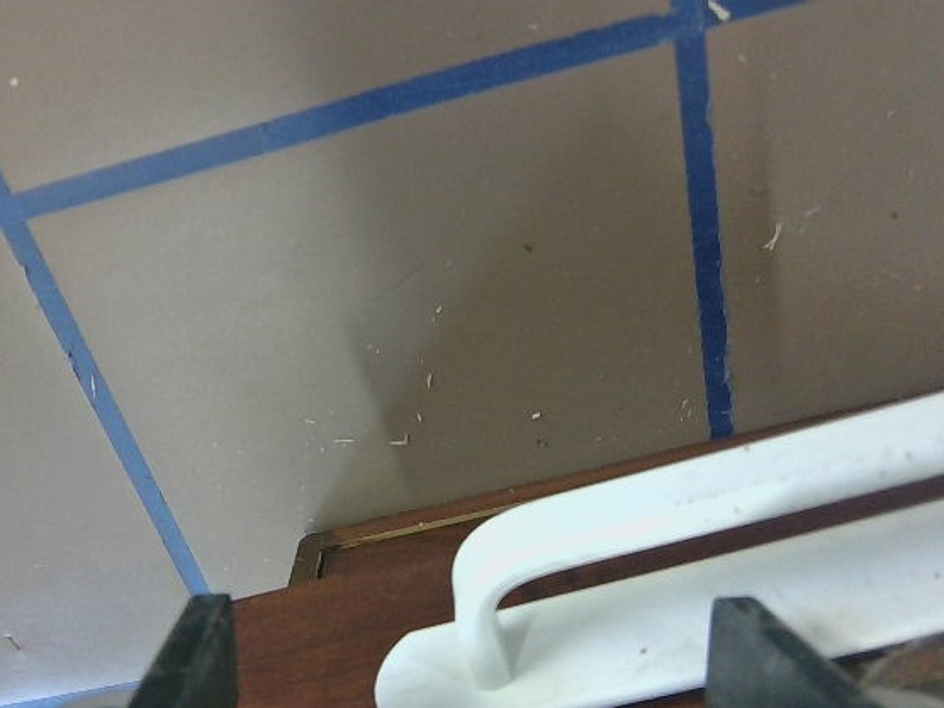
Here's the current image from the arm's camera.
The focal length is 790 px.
Input: wrist view, how much up or down to line the jaws with the handle? Measure in inches.
Output: up: 1.1
Input: By how much, and which way, is the handle off to the side of the gripper? Measure in inches.
Output: right: 3.4
Input: How far ahead of the fingertips, along the gripper's axis, is the handle? Measure in inches. Digits only.
Output: 0.6
